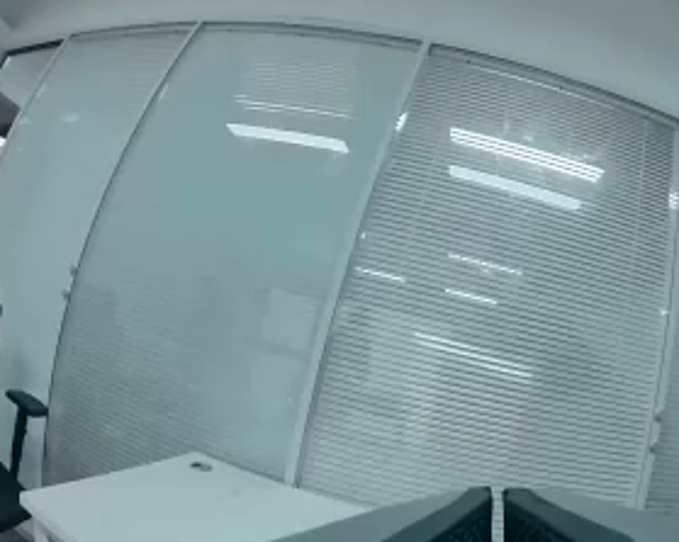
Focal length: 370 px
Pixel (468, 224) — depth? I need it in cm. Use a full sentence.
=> The range from the camera to pixel (468, 224) is 108.2 cm.
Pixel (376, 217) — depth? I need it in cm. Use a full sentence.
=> The range from the camera to pixel (376, 217) is 116.4 cm.
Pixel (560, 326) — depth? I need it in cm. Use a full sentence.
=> The range from the camera to pixel (560, 326) is 92.2 cm.
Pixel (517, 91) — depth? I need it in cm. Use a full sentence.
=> The range from the camera to pixel (517, 91) is 118.0 cm.
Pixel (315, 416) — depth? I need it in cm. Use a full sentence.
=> The range from the camera to pixel (315, 416) is 105.2 cm.
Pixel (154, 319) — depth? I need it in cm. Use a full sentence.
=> The range from the camera to pixel (154, 319) is 128.0 cm.
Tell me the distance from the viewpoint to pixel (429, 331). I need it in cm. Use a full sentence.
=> The range from the camera to pixel (429, 331) is 102.6 cm.
